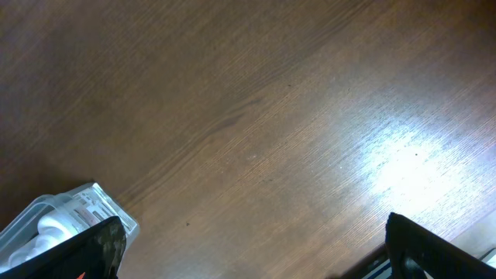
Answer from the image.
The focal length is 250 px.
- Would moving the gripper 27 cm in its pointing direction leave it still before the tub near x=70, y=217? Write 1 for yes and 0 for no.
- 0
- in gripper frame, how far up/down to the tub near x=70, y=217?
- down 14.2 cm
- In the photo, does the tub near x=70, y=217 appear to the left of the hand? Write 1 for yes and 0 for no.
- 1
